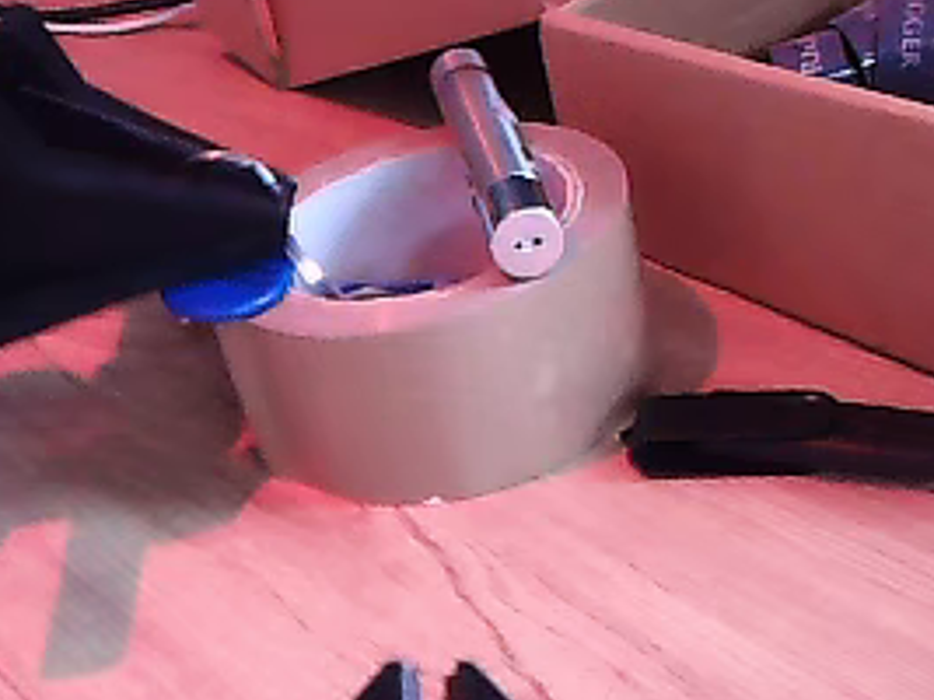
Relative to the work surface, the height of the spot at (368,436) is 18 millimeters.
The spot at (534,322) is 38 millimeters above the work surface.
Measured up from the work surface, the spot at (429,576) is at 0 millimeters.
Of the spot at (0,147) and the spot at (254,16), the spot at (254,16) is lower.
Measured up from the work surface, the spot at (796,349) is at 0 millimeters.
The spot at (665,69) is 59 millimeters above the work surface.
